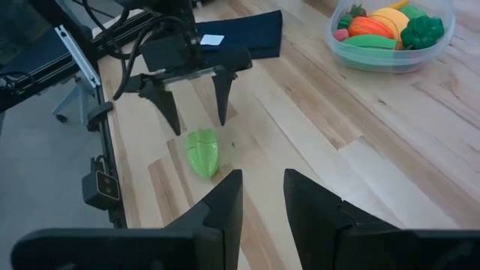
1. vertical gripper-frame offset to the toy produce at pixel (424, 31) (inches)? Count down as positive.
-3.0
2. teleop check: sideways distance from claw to the toy produce at pixel (424, 31) (inches)? Positive means right.
9.6
